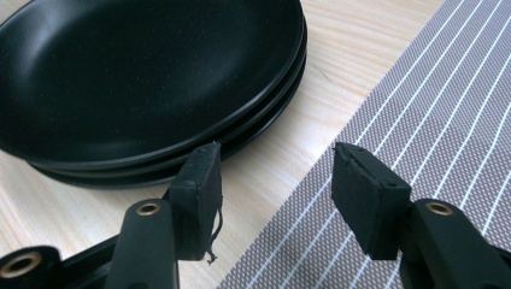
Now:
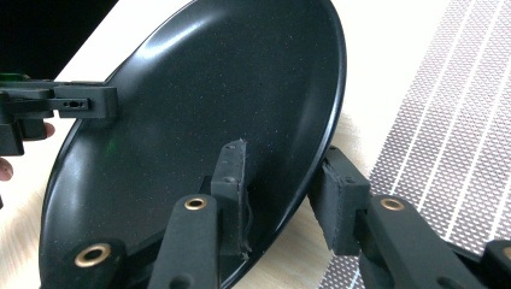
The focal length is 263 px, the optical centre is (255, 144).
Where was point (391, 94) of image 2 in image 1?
[364, 84]
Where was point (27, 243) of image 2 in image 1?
out of view
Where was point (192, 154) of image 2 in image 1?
[188, 78]
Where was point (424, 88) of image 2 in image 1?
[388, 86]
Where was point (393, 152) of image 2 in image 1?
[357, 123]
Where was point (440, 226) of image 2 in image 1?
hidden
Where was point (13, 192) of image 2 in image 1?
out of view
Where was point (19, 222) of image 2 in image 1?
out of view
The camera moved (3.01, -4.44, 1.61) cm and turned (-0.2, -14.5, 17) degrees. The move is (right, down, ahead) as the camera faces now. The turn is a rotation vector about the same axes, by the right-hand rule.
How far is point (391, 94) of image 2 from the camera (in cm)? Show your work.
In image 1: (364, 84)
Lens distortion: small
Corrected for the turn = (364, 84) rotated by (0.2, 14.5, -17) degrees = (425, 30)
Disparity in y = 30 - 94 = -64 px
Pixels from centre = 30 - 144 = -114 px
Depth = (focal length * move down - pixels from centre * move ahead) / disparity = (263 * (-4.44) - (-114) * 1.61) / (-64) = (-1167.72 - (-183.54)) / (-64) = -984.18 / (-64) = 15.4 cm
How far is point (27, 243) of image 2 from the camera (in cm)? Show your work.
In image 1: out of view, so can't triangulate
Depth by eye ~ 24.9 cm
